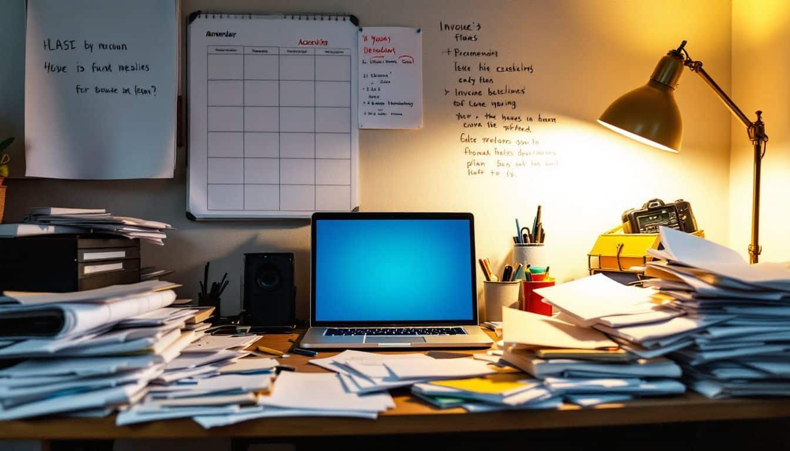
The span of the laptop from edge to edge is 33 cm.
In real life, the laptop keyboard is about 27 cm long.
The laptop lies at roughly 119 cm from the camera.
The laptop keyboard sits 115 cm from the camera.
